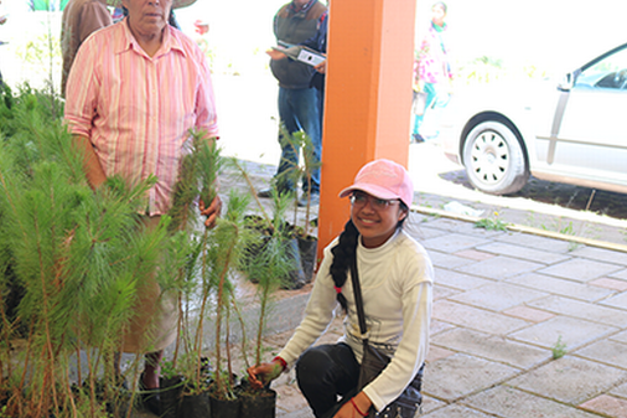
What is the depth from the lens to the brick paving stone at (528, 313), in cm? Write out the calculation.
Edge pixels: (502, 312), (554, 315)
Real size parallel to the image plane ≈ 30.1 cm
Size in pixels = sqrt((554 - 502)^2 + (315 - 312)^2) = 52 px
Focal length ≈ 850 px
Distance = focal length * real size / size in pixels = 850 * 30.1 / 52 = 492.0 cm
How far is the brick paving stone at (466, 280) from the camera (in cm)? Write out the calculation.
Edge pixels: (435, 269), (491, 282)
Real size parallel to the image plane ≈ 38.5 cm
Size in pixels = sqrt((491 - 435)^2 + (282 - 269)^2) = 57 px
Distance = focal length * real size / size in pixels = 850 * 38.5 / 57 = 574.1 cm
